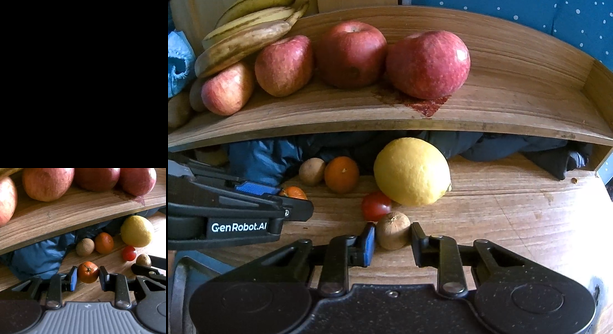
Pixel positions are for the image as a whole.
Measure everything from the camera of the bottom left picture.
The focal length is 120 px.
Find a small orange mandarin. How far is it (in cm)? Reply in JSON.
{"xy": [87, 272], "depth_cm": 13.4}
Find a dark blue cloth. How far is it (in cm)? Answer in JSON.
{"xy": [38, 254], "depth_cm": 13.5}
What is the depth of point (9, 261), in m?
0.132
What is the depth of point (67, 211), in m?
0.142
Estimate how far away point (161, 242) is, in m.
0.229
